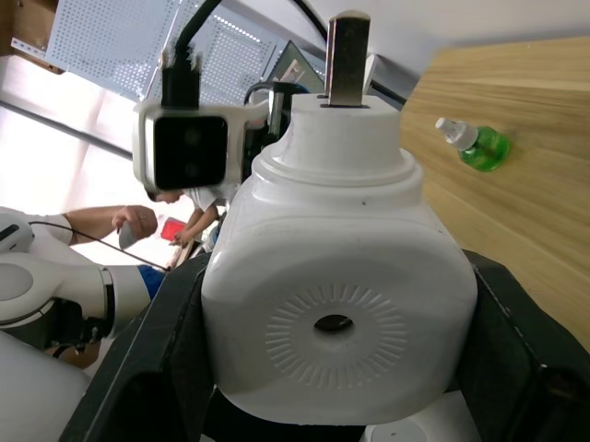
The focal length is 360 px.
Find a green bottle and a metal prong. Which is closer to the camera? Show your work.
Green bottle: at (482, 146), depth ~ 37.0 cm
Metal prong: at (348, 37), depth ~ 7.0 cm
Comparison: 7.0 < 37.0
Answer: metal prong
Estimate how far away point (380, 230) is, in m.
0.066
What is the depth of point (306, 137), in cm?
7.0
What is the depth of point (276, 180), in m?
0.075
